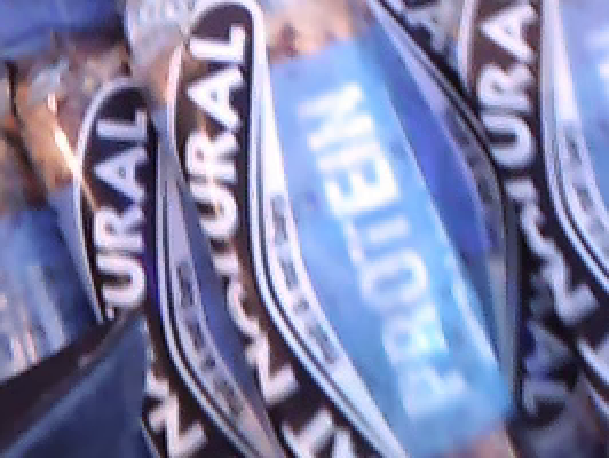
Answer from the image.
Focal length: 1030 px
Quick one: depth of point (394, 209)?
6.6 inches
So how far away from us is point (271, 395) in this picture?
6.7 inches
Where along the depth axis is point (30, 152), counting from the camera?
7.3 inches
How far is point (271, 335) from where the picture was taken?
6.6 inches
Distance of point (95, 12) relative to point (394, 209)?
2.6 inches
